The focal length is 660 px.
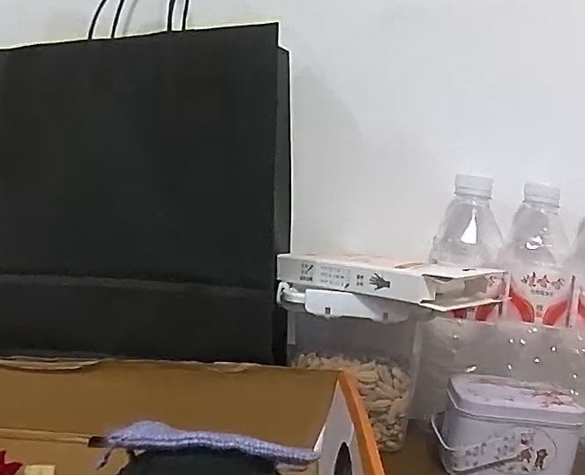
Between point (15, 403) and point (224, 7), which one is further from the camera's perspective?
point (224, 7)

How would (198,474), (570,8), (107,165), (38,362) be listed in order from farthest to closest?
(570,8) → (107,165) → (38,362) → (198,474)

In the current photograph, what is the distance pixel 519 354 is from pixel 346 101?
0.27 metres

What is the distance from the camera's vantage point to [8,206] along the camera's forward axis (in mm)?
514

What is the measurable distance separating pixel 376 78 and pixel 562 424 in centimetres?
33.2

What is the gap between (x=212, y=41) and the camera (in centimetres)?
48.2

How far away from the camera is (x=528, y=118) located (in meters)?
0.57

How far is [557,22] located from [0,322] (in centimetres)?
56.9

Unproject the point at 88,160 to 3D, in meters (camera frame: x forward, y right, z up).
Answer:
(0.506, -0.158, 0.066)

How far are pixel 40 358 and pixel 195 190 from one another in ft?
0.62

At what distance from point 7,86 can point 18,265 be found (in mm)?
156

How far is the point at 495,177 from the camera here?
57.7 cm

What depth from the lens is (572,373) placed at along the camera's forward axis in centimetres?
52.7

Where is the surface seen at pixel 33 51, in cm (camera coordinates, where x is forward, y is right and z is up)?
(51.0, -20.7, 16.7)

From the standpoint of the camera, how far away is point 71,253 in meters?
0.51

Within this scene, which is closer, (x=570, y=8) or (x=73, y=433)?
(x=73, y=433)

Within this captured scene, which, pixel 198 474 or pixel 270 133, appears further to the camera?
pixel 270 133

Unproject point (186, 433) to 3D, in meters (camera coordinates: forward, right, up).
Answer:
(0.285, -0.048, -0.088)

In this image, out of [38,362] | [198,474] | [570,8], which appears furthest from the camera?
[570,8]

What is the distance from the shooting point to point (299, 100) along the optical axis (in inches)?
23.41

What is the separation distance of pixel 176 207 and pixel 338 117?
182mm

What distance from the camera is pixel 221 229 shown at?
1.601 feet

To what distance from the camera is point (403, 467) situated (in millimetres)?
471
